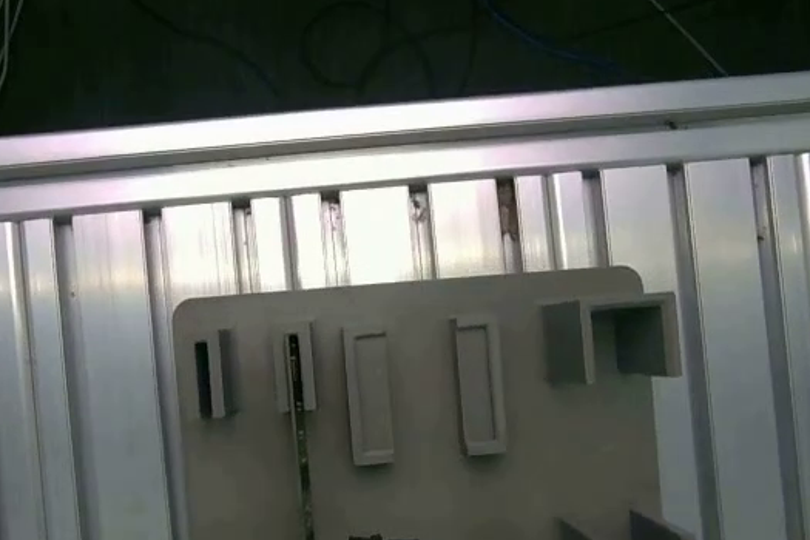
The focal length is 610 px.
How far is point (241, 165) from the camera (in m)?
0.28
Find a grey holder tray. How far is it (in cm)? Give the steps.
Location: (480, 408)
Opposite edges: (187, 479), (655, 445)
Size in pixels = sqrt((655 - 187)**2 + (479 - 445)**2) = 469 px
Actual size ~ 20.6 cm
Distance from the camera = focal length * actual size / size in pixels = 610 * 20.6 / 469 = 26.8 cm
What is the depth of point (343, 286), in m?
0.27
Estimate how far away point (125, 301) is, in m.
0.27
